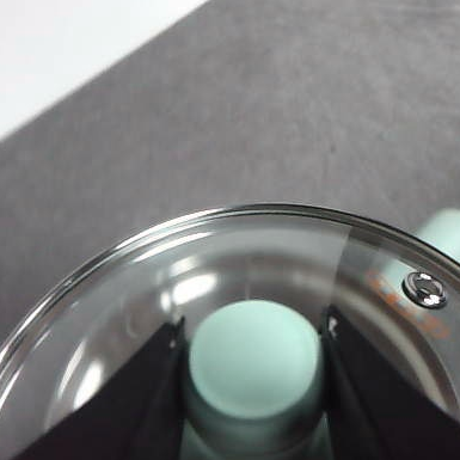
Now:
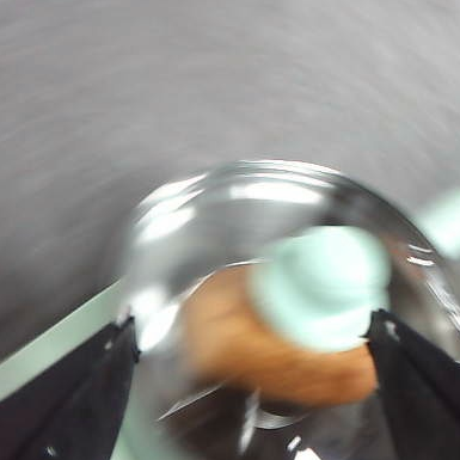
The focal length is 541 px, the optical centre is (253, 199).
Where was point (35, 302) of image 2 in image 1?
hidden
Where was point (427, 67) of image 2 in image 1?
[427, 80]
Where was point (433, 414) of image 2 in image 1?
on the gripper
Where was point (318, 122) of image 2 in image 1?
[318, 167]
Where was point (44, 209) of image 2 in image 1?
hidden
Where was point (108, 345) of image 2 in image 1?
on the gripper
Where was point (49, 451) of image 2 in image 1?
on the gripper
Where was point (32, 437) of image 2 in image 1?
on the gripper
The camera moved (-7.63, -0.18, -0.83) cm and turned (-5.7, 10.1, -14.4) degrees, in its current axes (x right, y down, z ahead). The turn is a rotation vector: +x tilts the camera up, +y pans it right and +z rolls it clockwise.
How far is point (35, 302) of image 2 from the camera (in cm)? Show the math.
Match in image 1: hidden, so can't triangulate
Depth: about 33.9 cm
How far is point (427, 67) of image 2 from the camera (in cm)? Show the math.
Match in image 1: (427, 80)
Lens distortion: small
Corrected for the turn = (427, 80) rotated by (5.7, -10.1, 14.4) degrees = (360, 64)
Parallax in x = 360 - 427 = -67 px
Pixels from centre = 360 - 253 = 107 px
Depth = (focal length * move right - pixels from centre * move ahead) / parallax = (541 * (-7.63) - 107 * (-0.83)) / (-67) = (-4127.83 - (-88.81)) / (-67) = -4039.02 / (-67) = 60.3 cm
